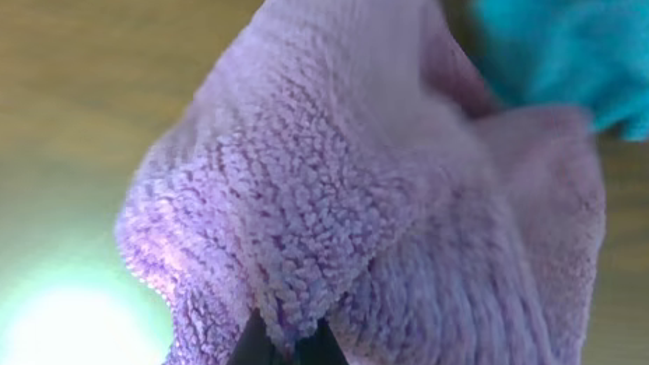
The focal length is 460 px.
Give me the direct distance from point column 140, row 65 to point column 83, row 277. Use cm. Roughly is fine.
about 13 cm
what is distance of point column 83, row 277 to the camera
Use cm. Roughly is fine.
about 26 cm
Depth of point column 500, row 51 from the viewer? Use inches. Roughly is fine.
about 11 in
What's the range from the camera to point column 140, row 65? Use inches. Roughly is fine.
about 10 in
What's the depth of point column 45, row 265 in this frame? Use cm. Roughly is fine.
about 26 cm
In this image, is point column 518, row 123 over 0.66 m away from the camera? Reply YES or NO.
NO
